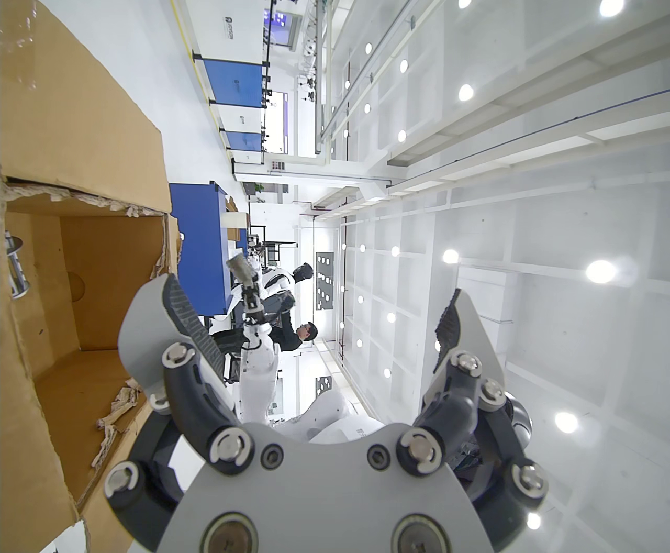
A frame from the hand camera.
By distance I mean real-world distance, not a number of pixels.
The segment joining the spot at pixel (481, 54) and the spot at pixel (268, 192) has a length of 686 cm.
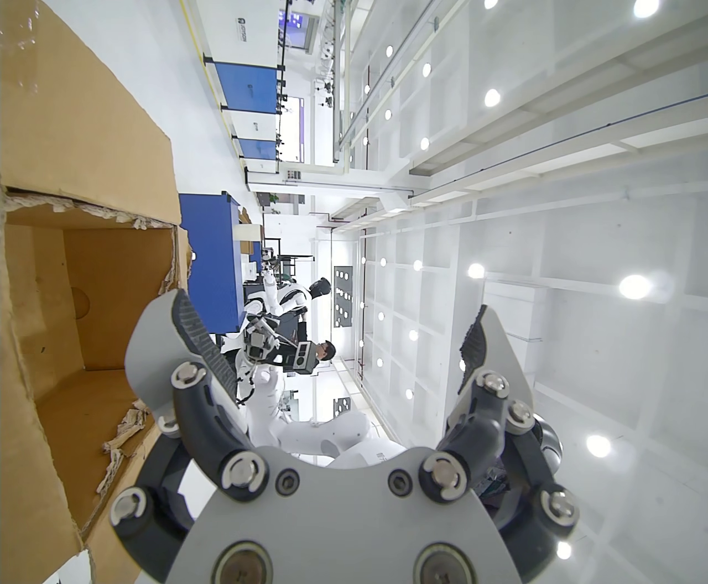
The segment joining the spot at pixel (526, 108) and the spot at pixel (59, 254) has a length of 683 cm.
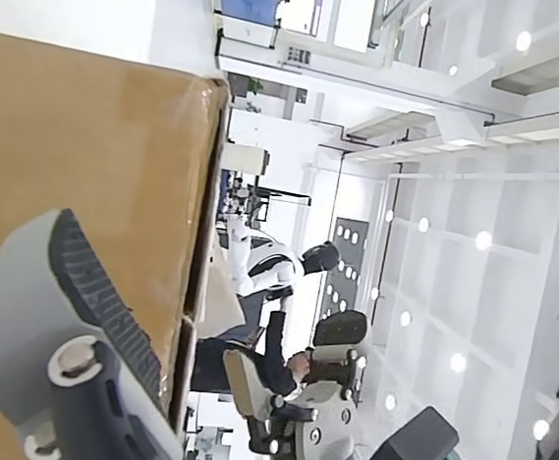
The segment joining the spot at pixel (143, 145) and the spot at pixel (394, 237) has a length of 1028 cm.
